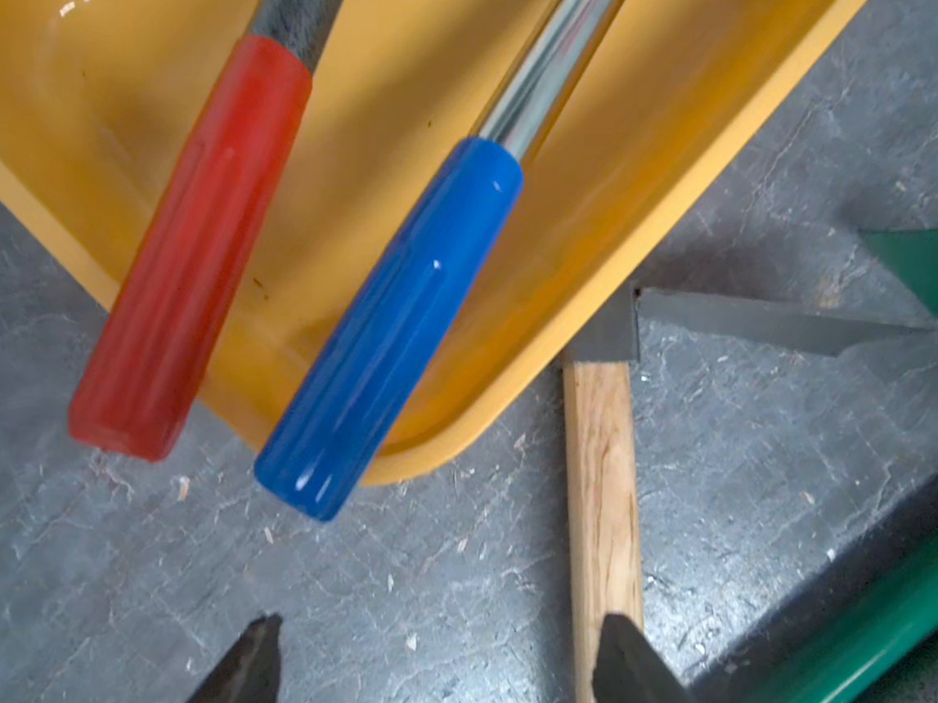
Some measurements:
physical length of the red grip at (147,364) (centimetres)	11.3
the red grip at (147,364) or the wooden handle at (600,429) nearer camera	red grip
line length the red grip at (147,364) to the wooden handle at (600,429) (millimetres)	152
